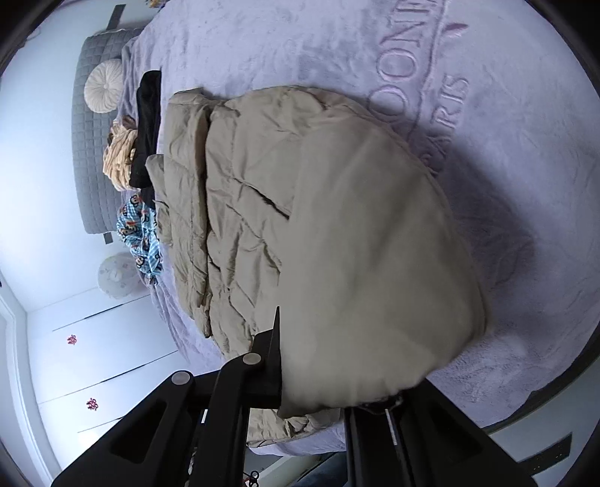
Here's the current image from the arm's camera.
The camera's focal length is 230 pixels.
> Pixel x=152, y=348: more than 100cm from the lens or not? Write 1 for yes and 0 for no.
1
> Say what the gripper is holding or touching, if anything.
The gripper is holding part of a puffy beige-brown quilted garment.
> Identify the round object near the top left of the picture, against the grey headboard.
It is a round cream pleated cushion.
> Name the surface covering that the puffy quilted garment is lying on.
a pale purple blanket
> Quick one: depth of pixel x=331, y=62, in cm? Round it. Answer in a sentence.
That's 12cm.
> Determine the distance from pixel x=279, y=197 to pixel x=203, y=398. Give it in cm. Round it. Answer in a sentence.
My estimate is 13cm.
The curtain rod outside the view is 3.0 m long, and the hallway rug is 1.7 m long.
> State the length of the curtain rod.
3.0 m
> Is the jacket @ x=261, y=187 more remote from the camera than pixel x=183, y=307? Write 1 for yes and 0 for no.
0
